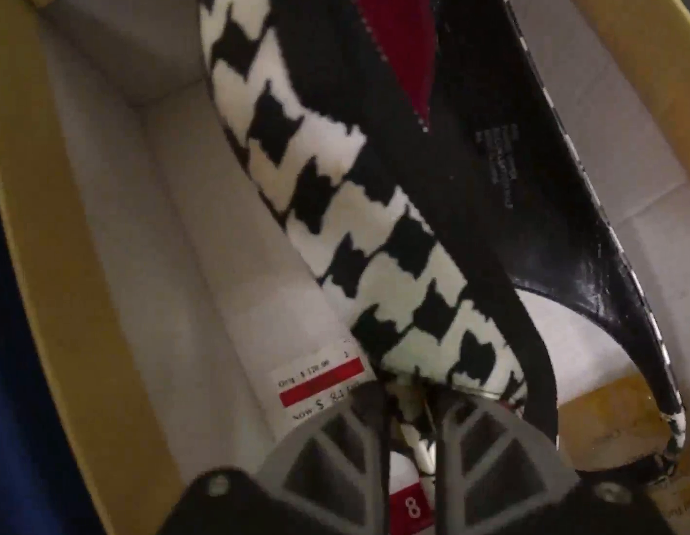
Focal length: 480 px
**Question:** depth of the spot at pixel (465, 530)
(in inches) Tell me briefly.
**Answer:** From the viewpoint of this photo, the spot at pixel (465, 530) is 2.7 in away.

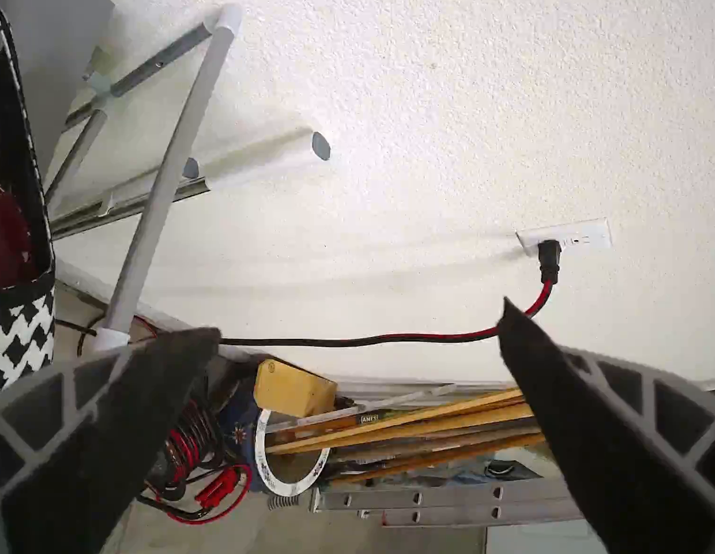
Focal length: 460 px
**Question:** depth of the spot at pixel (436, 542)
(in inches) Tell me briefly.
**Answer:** From the viewpoint of this photo, the spot at pixel (436, 542) is 115.2 in away.

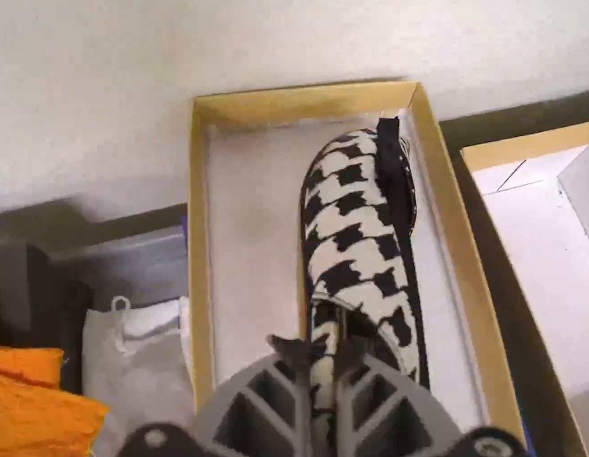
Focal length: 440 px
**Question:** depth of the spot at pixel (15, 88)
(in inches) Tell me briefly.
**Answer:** From the viewpoint of this photo, the spot at pixel (15, 88) is 8.9 in away.

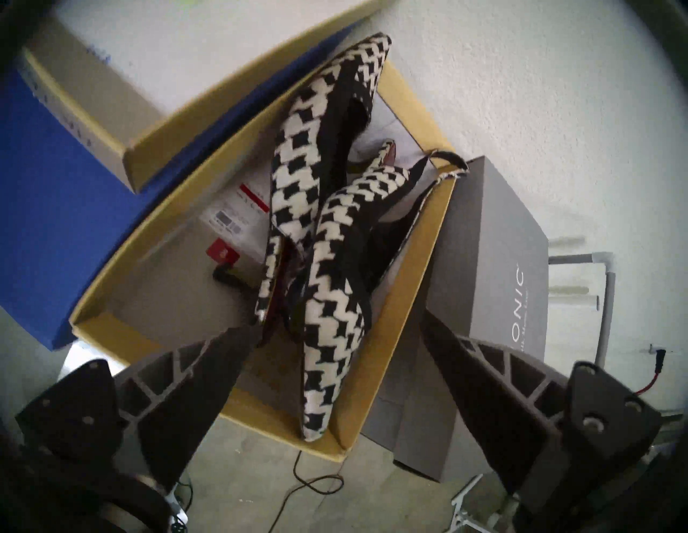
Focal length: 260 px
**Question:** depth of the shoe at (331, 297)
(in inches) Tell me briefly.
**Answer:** From the viewpoint of this photo, the shoe at (331, 297) is 5.2 in away.

